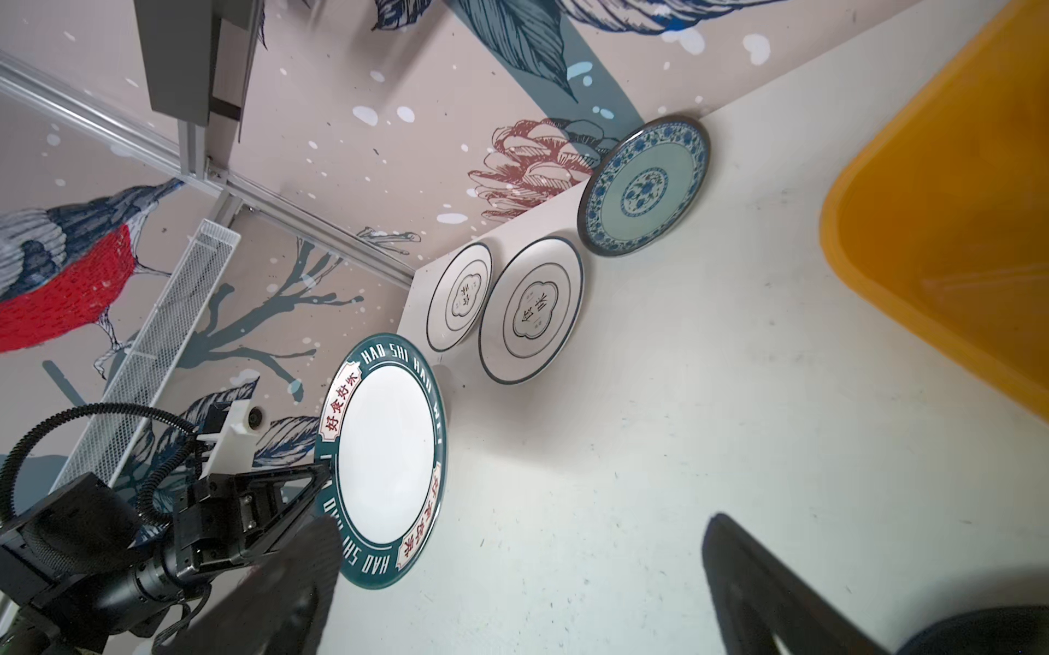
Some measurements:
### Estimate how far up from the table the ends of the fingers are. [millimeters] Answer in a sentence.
The fingertips are 202 millimeters off the table.

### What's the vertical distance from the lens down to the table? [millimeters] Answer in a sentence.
The lens's height over the table is 274 millimeters.

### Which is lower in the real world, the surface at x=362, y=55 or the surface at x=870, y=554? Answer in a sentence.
Of the surface at x=362, y=55 and the surface at x=870, y=554, the surface at x=870, y=554 is lower.

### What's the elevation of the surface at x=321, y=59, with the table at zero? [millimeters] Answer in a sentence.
Measured up from the table, the surface at x=321, y=59 is at 301 millimeters.

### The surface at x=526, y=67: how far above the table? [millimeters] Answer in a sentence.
The surface at x=526, y=67 is 137 millimeters above the table.

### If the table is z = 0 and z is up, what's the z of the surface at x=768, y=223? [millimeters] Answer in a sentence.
Relative to the table, the height of the surface at x=768, y=223 is 0 millimeters.

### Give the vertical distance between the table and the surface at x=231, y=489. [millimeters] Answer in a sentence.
Relative to the table, the height of the surface at x=231, y=489 is 222 millimeters.

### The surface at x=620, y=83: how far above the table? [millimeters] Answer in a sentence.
Measured up from the table, the surface at x=620, y=83 is at 64 millimeters.

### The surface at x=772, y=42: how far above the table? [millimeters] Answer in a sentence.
Relative to the table, the height of the surface at x=772, y=42 is 18 millimeters.

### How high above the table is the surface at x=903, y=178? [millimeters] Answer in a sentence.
Relative to the table, the height of the surface at x=903, y=178 is 47 millimeters.

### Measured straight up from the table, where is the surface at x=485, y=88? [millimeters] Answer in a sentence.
The surface at x=485, y=88 is 152 millimeters above the table.

